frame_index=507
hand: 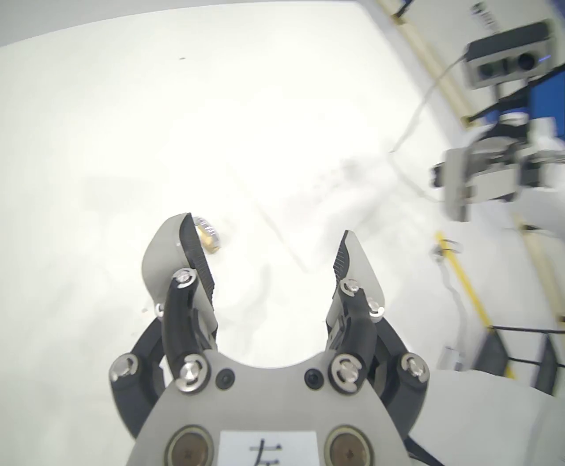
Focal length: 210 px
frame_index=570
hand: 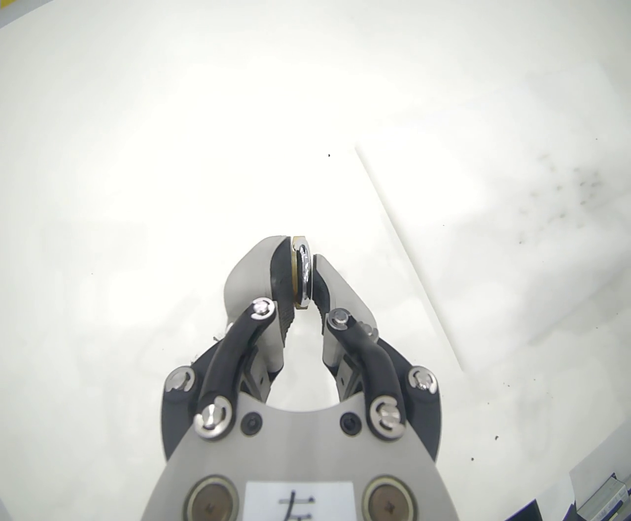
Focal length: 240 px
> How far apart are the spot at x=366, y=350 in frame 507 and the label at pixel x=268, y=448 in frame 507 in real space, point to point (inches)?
Just about 1.6 inches.
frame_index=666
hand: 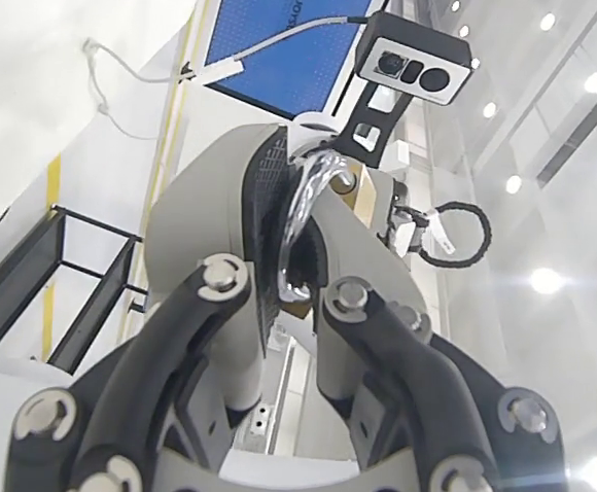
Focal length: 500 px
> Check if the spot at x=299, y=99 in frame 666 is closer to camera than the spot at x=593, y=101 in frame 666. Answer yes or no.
Yes.
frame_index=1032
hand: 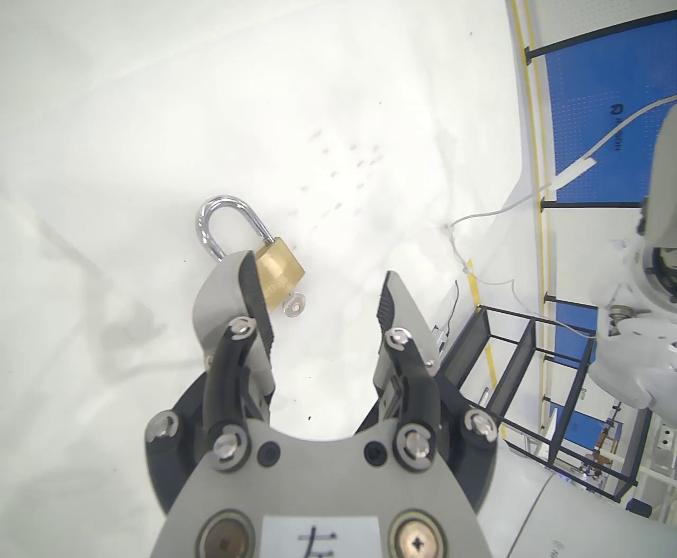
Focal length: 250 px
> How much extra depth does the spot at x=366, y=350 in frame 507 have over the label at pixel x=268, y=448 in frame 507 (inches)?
About 0.9 inches further away.
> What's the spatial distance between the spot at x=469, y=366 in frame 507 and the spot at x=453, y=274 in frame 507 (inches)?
About 8.8 inches apart.
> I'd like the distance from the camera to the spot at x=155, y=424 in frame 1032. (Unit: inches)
About 2.8 inches.
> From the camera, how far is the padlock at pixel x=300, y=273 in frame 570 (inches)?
Close to 4.5 inches.
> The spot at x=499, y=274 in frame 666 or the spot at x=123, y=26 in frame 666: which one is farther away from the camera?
The spot at x=499, y=274 in frame 666 is further.
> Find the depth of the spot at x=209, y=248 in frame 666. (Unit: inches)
Roughly 3.9 inches from the viewpoint.
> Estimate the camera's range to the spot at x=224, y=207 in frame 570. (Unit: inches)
The spot at x=224, y=207 in frame 570 sits about 7.0 inches away.
